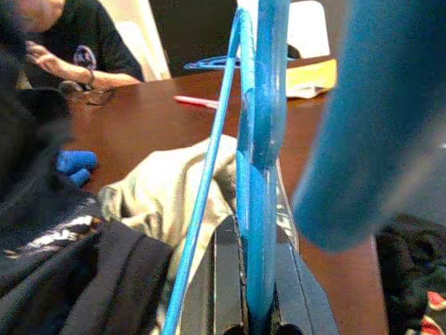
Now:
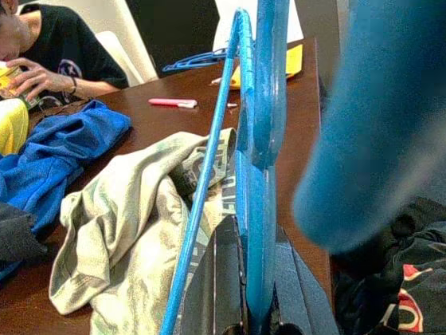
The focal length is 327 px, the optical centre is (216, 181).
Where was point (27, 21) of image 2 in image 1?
[54, 4]
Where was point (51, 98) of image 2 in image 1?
[72, 83]
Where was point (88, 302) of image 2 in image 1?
hidden
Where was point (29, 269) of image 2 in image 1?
hidden
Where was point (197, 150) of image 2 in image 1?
hidden
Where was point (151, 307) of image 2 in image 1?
hidden
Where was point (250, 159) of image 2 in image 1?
on the gripper
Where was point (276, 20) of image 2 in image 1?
on the gripper
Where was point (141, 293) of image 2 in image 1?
hidden
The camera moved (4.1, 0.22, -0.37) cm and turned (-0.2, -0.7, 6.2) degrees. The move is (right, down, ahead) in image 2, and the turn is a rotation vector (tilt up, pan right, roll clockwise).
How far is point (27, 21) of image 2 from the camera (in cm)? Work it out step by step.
Same point in image 1: (54, 4)
Lens distortion: small
With the camera's turn undone = (54, 4) rotated by (0.2, 0.7, -6.2) degrees = (41, 22)
Shift in x = 41 - 27 = 14 px
Pixels from centre = 41 - 216 = -175 px
Depth = (focal length · move right - pixels from centre · move ahead) / shift = (327 · 4.1 - (-175) · (-0.37)) / 14 = (1340.7 - 64.75) / 14 = 1275.95 / 14 = 91.1 cm
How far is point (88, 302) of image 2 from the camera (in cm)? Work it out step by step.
Same point in image 1: hidden, so can't triangulate
Depth ≈ 24.7 cm
